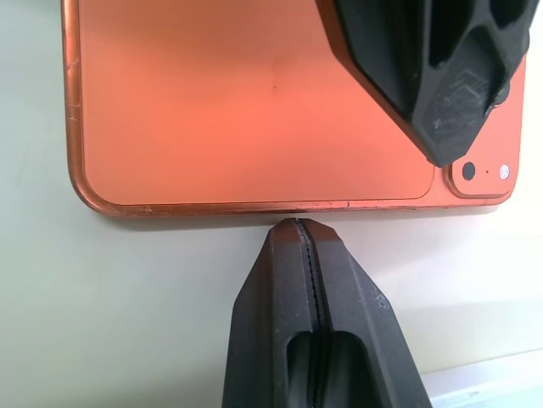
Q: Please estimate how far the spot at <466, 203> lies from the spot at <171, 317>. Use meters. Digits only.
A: 0.106
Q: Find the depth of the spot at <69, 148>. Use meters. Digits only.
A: 0.075
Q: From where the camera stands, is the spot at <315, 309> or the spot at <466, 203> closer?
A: spot at <315, 309>
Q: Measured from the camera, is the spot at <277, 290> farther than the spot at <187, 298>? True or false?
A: false
